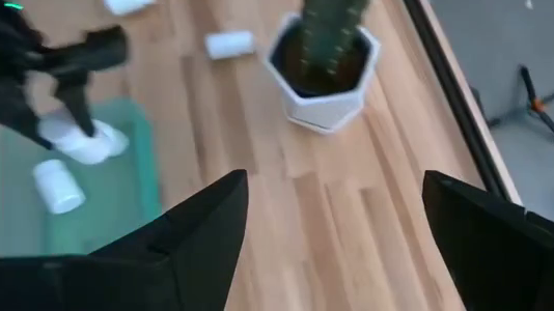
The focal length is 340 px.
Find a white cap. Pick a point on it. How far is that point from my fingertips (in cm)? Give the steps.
Where the fingertips would meet: at (341, 182), depth: about 10.9 cm
White cap: at (59, 191), depth: about 45.6 cm
Ahead = object depth - fingertip depth = 45.6 - 10.9 = 34.7 cm
Right of the fingertips: about -35.3 cm
Down from the fingertips: about 7.3 cm
Straight-line distance = sqrt(ahead^2 + right^2 + down^2) = sqrt(34.7^2 + (-35.3)^2 + 7.3^2) = 50.0 cm
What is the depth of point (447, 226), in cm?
9.1
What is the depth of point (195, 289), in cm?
6.7
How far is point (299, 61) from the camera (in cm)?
43.2
